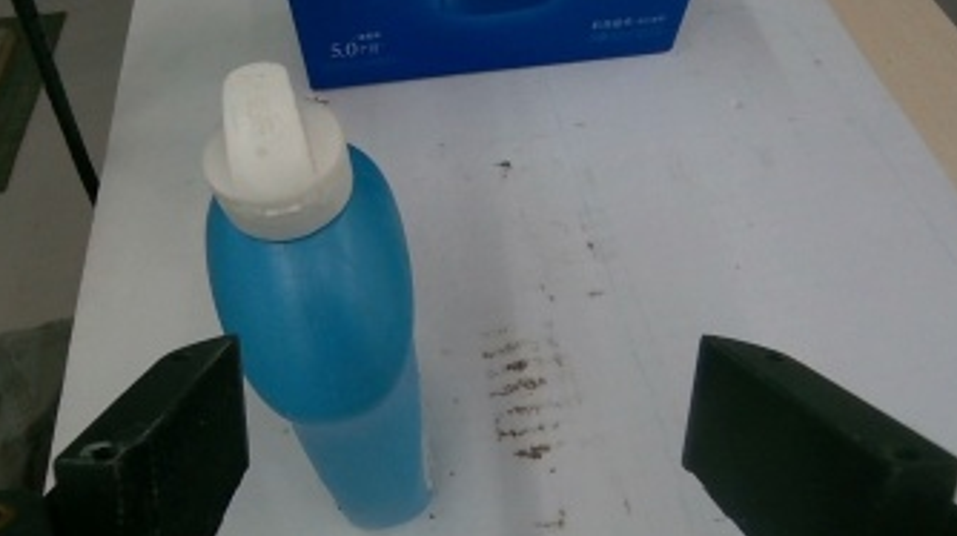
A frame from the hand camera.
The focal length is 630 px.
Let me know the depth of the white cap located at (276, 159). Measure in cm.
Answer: Close to 13.2 cm.
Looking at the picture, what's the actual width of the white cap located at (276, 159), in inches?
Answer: About 1.3 in.
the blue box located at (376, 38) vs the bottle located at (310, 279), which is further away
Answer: The farther one is the blue box.
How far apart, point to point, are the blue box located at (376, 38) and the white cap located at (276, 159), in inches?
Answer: It's about 11.8 in.
